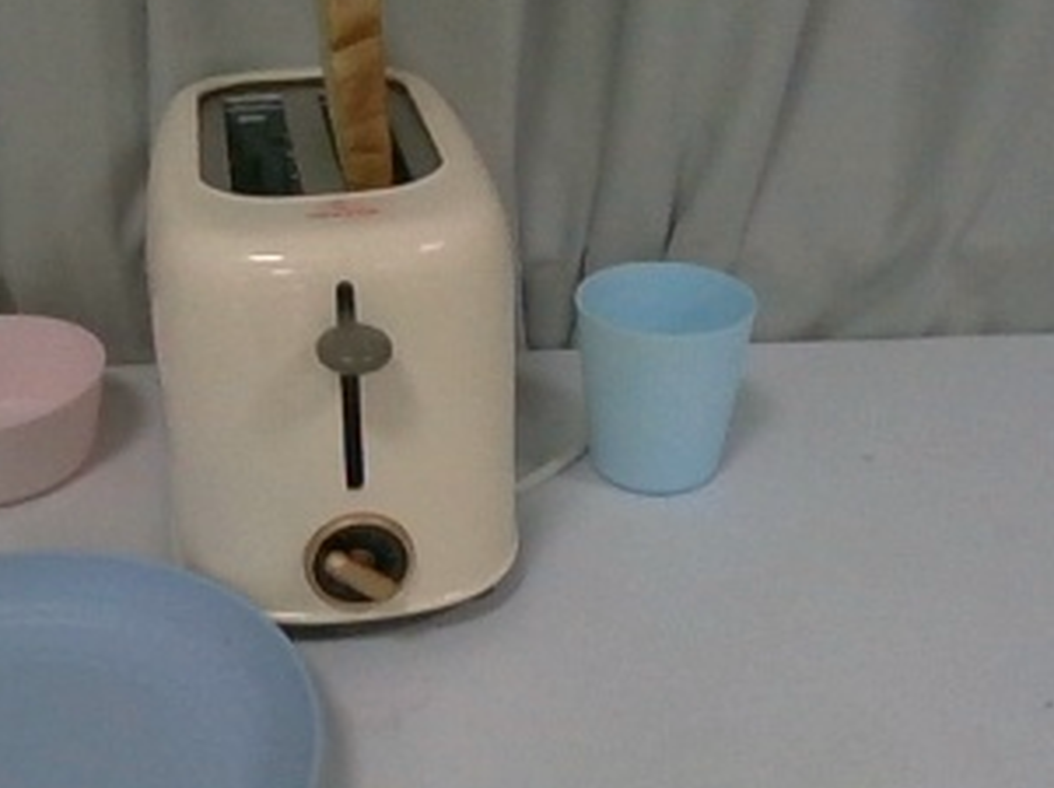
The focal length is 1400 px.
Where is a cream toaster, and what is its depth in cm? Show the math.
Location: (334, 323)
Endpoints: (160, 356), (516, 335)
Apparent size = √((516 - 160)² + (356 - 335)²) = 357 px
True size ≈ 12.7 cm
Distance = focal length · true size / apparent size = 1400 · 12.7 / 357 = 49.8 cm
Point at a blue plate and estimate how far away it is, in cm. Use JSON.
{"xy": [131, 716], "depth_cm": 49.2}
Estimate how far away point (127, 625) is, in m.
0.525
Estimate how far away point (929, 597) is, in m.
0.551
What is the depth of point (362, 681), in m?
0.514
